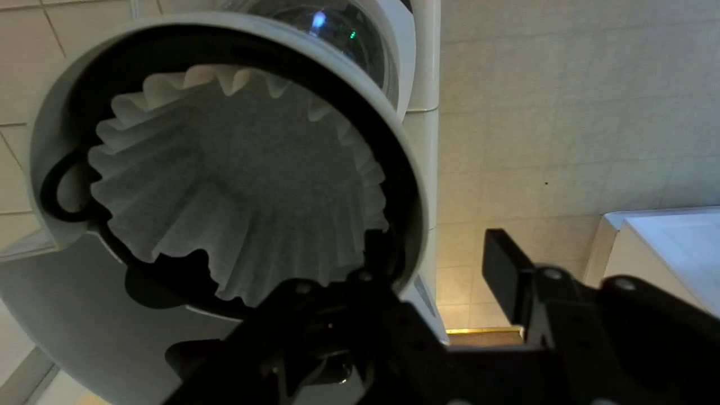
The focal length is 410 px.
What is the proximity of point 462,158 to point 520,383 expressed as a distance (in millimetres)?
1443

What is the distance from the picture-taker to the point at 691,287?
1.147m

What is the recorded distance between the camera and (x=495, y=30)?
4.070 feet

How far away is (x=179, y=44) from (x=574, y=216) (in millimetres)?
1699

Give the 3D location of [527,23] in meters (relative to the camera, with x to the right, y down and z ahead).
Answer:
(0.486, -0.539, 1.222)

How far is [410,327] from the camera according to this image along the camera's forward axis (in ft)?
0.309

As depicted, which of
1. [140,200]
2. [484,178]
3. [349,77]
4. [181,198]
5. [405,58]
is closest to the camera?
[349,77]

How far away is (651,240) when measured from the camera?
1356mm

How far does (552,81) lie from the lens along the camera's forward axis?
1310 mm

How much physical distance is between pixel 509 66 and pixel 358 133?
1.302 metres

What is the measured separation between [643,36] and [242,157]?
1.431m

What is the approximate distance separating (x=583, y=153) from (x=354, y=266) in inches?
58.45

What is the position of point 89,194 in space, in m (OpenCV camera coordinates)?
(-0.110, -0.004, 0.165)

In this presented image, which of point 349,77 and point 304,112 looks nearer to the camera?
point 349,77

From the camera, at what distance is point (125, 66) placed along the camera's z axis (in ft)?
0.434

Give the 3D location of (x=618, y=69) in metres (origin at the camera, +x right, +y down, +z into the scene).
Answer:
(0.792, -0.422, 1.280)

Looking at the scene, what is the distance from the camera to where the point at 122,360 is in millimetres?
219

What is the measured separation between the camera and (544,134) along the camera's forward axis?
1412 mm

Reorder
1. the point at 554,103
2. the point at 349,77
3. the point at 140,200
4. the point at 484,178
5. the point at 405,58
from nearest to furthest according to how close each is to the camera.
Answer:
1. the point at 349,77
2. the point at 140,200
3. the point at 405,58
4. the point at 554,103
5. the point at 484,178

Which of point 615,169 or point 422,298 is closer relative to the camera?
point 422,298

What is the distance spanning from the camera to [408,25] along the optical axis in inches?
14.85

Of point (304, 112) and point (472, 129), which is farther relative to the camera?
point (472, 129)

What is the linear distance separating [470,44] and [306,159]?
3.965 feet
